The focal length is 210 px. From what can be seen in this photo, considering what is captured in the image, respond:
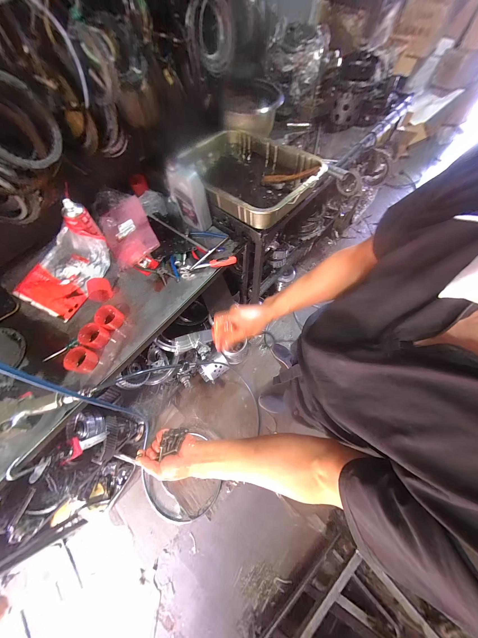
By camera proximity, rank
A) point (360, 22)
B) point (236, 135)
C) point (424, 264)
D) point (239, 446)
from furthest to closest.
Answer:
point (360, 22)
point (236, 135)
point (239, 446)
point (424, 264)

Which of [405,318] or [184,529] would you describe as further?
[184,529]

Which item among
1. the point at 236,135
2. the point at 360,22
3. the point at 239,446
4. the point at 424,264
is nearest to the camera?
the point at 424,264

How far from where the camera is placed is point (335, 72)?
0.970 meters

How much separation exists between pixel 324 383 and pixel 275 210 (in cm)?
51.3

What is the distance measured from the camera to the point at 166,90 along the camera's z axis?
63.6 centimetres

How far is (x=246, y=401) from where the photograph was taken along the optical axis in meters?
1.289

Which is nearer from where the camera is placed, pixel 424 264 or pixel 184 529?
pixel 424 264

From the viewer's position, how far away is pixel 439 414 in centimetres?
18.6

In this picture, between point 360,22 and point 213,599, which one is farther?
point 360,22

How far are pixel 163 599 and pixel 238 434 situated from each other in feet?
2.447

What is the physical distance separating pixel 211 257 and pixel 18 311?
674 mm

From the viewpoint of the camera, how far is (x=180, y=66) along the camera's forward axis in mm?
641

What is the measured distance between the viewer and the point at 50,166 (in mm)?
604

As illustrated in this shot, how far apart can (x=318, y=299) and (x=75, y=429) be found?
97.0cm

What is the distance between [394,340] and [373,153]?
1308 mm

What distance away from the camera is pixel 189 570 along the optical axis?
100.3 centimetres

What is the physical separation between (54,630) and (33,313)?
1.519 meters

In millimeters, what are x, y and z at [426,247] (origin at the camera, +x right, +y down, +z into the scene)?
(197, -76, 225)

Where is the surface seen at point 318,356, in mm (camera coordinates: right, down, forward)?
(133, 63, 359)

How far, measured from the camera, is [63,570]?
111.9cm

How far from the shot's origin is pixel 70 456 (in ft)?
2.092

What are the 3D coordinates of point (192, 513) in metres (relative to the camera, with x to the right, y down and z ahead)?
(-0.232, 0.976, 1.075)
